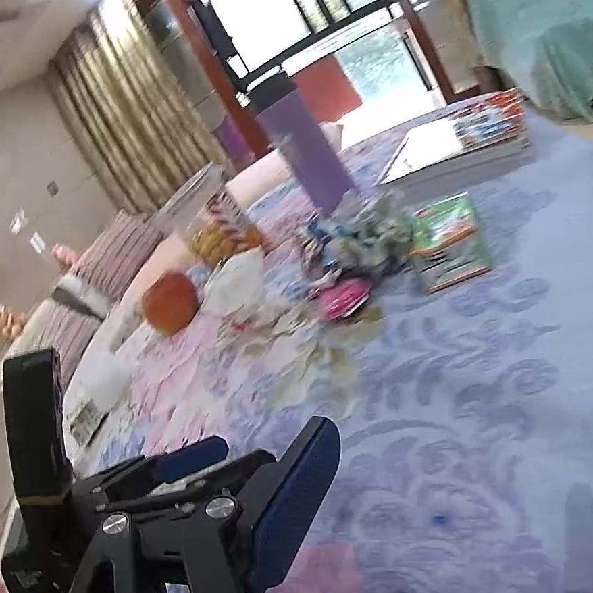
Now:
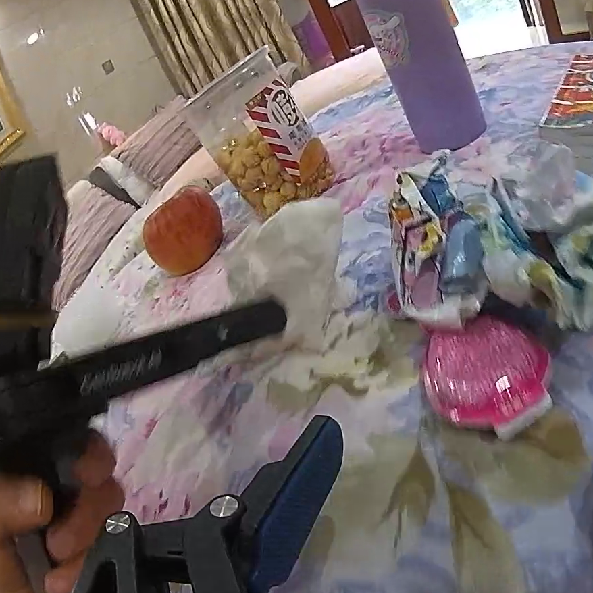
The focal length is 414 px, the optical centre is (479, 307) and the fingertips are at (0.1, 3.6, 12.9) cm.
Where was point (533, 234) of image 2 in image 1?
[354, 232]
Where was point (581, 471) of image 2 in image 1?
[382, 323]
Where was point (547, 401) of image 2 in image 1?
[365, 298]
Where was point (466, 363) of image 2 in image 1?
[333, 296]
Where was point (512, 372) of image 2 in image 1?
[351, 291]
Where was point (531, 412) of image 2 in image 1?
[358, 304]
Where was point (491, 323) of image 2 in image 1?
[345, 278]
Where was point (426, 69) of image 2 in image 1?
[313, 165]
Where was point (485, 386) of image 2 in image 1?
[340, 300]
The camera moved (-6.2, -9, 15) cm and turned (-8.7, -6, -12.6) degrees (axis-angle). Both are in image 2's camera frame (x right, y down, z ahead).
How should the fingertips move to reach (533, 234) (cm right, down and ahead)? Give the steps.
Match in image 1: (354, 232)
Lens distortion: too large to triangulate
Depth ~ 13.4 cm
Right of the camera = (x - centre x) * depth / focal length = (533 - 479) * 13.4 / 414 = 1.7 cm
Down from the camera = (y - centre y) * depth / focal length = (234 - 307) * 13.4 / 414 = -2.4 cm
Offset = (right, down, depth) - fingertips = (1.7, -2.4, 13.4) - (0.1, 3.6, 12.9) = (1.6, -6.0, 0.5) cm
Would the fingertips close on that exact spot? no
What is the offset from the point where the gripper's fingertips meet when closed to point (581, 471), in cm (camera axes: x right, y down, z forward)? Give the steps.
Match in image 1: (382, 323)
Lens distortion: large, but it has little effect on this depth
Without the rotation = (382, 323) rotated by (8.7, 6, 12.6) degrees = (432, 244)
Shift in y = 244 - 471 = -227 px
Pixels from centre = 244 - 307 = -63 px
Depth = (focal length * move down - pixels from centre * move ahead) / shift = (414 * (-9) - (-63) * 15) / (-227) = (-3726 - (-945)) / (-227) = -2781 / (-227) = 12.3 cm
Right of the camera ~ 3.3 cm
Down from the camera ~ 5.3 cm
Offset = (right, down, depth) - fingertips = (3.3, 5.3, 12.3) - (0.1, 3.6, 12.9) = (3.2, 1.7, -0.6) cm
Would the fingertips close on that exact spot? maybe
